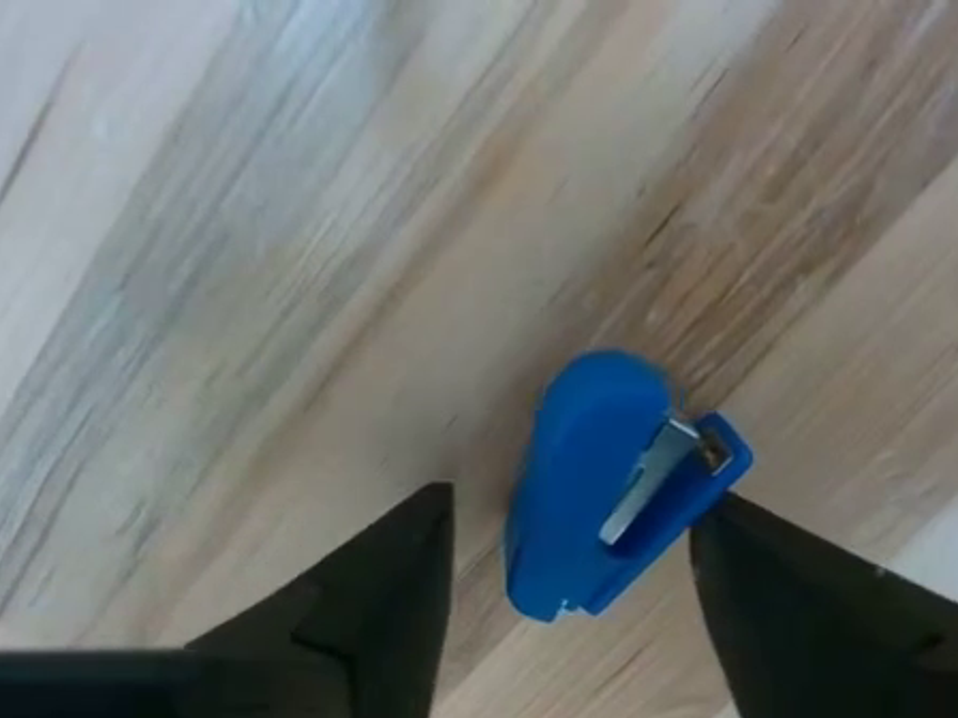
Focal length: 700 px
<question>Would the small blue stapler make it through a 20 mm-wide passage?</question>
<answer>no</answer>
<question>Distance, the small blue stapler at x=601, y=486 to the wooden table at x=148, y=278? Report lengths in mm. Digits only.</question>
<answer>73</answer>
